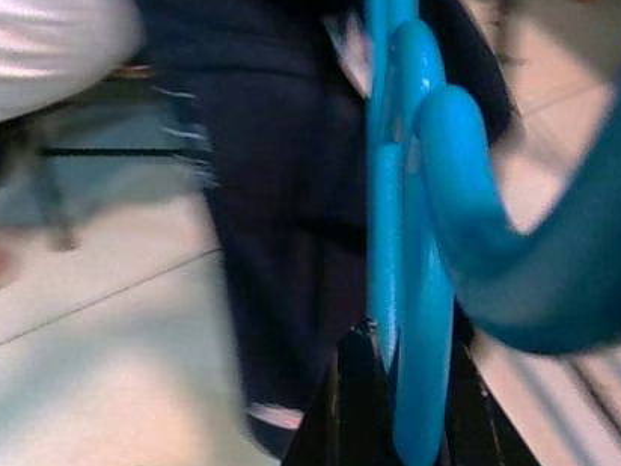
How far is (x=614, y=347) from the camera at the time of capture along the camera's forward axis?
0.050 m

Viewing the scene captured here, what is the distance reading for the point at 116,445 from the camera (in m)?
0.790

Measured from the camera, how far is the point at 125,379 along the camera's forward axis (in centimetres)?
83.3

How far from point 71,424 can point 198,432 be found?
18.5cm

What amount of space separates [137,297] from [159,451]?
230 mm

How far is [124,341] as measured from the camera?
2.835 ft

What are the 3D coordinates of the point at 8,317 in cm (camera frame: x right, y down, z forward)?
(-46.6, 13.0, 94.7)

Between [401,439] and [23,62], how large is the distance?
0.686 meters

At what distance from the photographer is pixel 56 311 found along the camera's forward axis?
92.8cm

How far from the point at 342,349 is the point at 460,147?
34mm

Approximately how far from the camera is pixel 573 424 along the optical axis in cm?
66.8

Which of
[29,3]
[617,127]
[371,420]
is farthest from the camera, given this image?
[29,3]

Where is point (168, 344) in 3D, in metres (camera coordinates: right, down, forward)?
(-0.196, 0.154, 0.844)

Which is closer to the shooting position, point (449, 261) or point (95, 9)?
point (449, 261)

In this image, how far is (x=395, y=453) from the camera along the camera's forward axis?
0.070 meters

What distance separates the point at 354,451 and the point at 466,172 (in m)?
0.033

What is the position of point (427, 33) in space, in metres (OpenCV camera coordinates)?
(0.017, -0.030, 0.091)

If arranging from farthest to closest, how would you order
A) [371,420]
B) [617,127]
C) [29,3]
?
[29,3] → [371,420] → [617,127]

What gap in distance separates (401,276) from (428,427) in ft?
0.058

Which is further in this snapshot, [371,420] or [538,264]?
[371,420]

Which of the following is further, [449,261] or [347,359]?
[347,359]

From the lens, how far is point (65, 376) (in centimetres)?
86.2

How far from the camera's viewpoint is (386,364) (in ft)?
0.262
